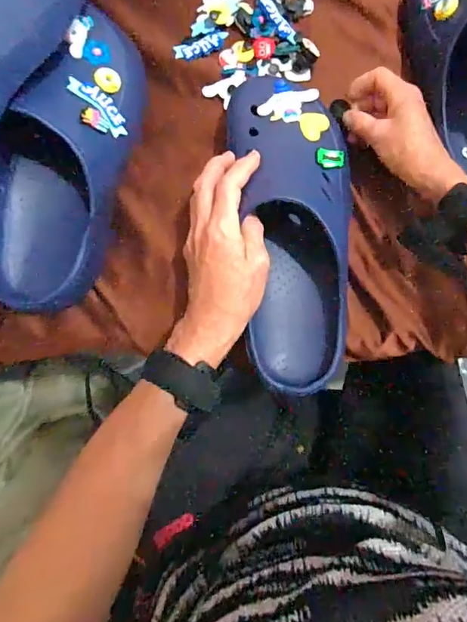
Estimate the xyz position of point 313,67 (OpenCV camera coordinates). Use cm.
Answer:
(9.0, -27.3, 44.5)

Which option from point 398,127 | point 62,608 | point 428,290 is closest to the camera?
point 62,608

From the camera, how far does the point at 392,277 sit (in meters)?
0.424

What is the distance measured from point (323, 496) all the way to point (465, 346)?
0.646 feet

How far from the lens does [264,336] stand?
1.335 ft

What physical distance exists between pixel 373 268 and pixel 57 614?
13.29 inches

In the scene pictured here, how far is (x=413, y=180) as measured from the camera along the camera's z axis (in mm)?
351

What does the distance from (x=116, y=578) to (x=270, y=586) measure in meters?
0.097

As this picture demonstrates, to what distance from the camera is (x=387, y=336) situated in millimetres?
423

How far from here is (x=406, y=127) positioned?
1.160 ft

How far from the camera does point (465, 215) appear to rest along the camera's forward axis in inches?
15.62

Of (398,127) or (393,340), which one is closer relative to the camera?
(398,127)

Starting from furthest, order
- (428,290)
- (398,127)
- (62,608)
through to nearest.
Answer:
1. (428,290)
2. (398,127)
3. (62,608)

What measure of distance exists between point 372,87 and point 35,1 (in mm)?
308

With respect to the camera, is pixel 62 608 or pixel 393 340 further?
pixel 393 340

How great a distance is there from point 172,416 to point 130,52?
1.174ft

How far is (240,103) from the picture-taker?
40.1 cm

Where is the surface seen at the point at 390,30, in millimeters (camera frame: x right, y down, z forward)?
(179, -322, 439)

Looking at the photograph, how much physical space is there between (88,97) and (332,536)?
1.438 feet

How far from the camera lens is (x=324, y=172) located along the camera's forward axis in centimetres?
37.2

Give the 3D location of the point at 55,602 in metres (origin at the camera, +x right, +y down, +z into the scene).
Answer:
(-0.096, 0.158, 0.311)

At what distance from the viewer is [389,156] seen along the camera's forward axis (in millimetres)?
365
